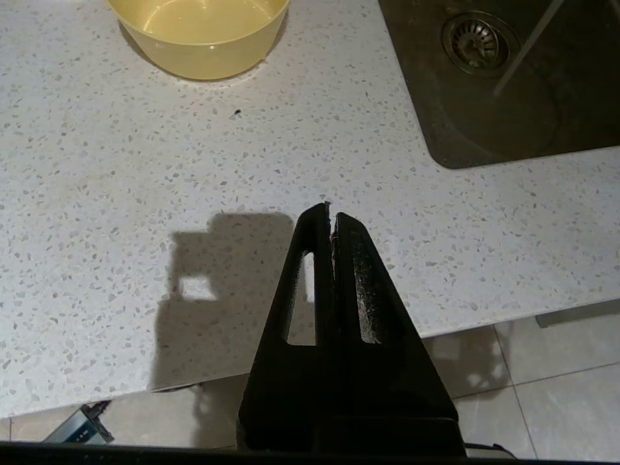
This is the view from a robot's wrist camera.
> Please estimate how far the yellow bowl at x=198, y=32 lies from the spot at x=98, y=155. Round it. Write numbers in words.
Twelve centimetres
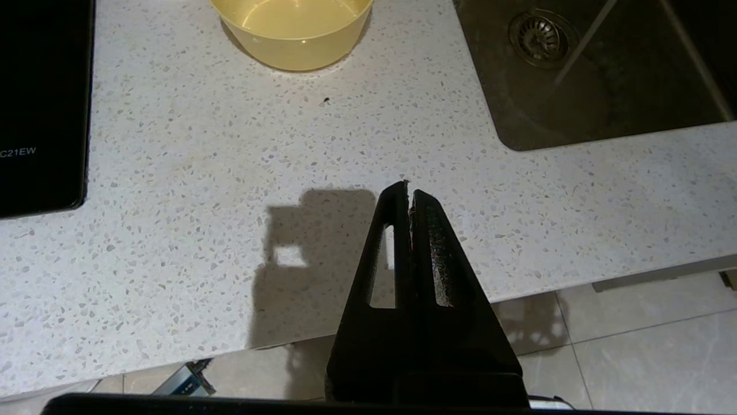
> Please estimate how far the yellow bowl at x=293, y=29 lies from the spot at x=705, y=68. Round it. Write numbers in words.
Sixty-six centimetres
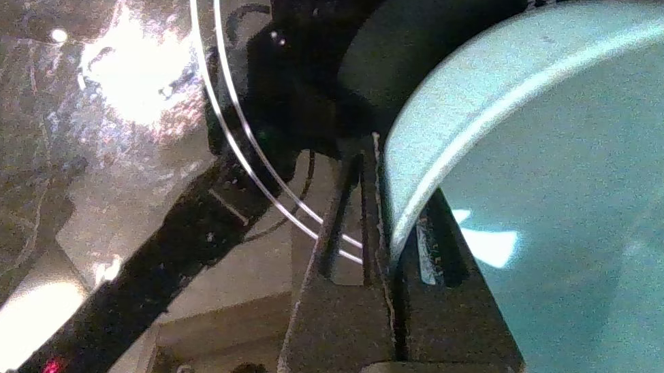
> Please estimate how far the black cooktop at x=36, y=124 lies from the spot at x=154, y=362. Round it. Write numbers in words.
Ten centimetres
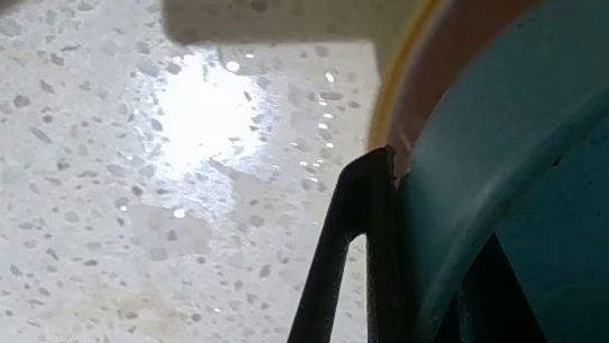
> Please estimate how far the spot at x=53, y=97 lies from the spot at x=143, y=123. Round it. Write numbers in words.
Two centimetres
